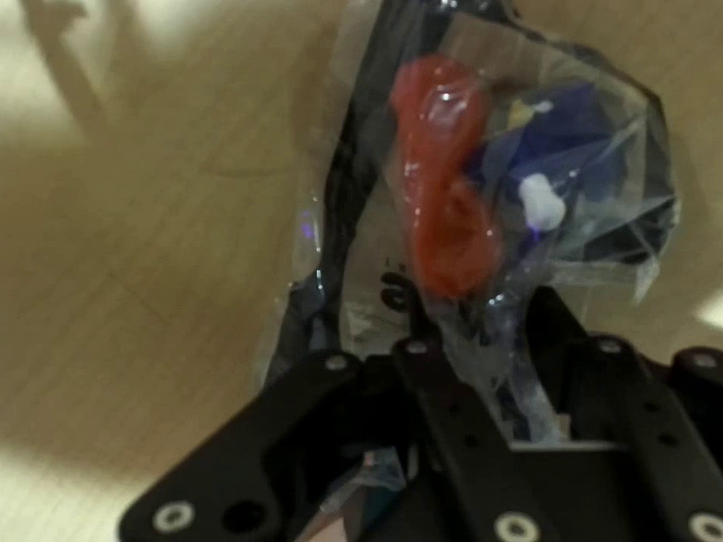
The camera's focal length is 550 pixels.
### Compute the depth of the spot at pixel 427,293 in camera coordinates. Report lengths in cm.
14.4 cm

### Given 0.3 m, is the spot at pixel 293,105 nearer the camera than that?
Yes

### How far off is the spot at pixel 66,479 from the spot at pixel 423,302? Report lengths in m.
0.201 m

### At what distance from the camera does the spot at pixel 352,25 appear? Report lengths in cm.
15.9 cm

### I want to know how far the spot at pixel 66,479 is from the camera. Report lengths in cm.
25.3 cm

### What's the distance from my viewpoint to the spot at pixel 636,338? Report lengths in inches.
7.3 in

